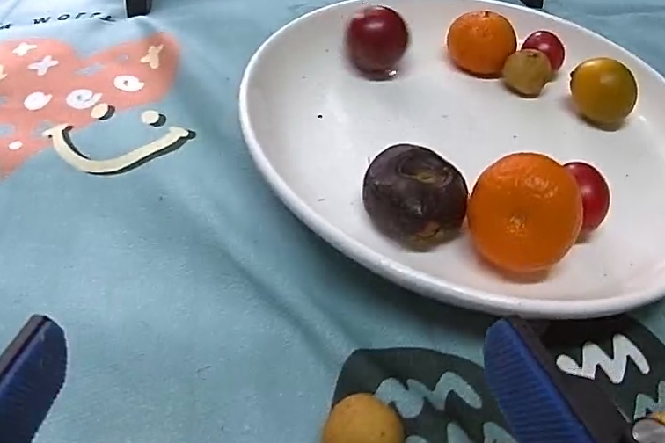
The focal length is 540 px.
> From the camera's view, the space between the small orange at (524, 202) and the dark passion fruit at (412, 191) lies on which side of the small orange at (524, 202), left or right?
Left
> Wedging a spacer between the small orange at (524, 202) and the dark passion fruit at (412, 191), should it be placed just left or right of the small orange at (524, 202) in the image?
Left
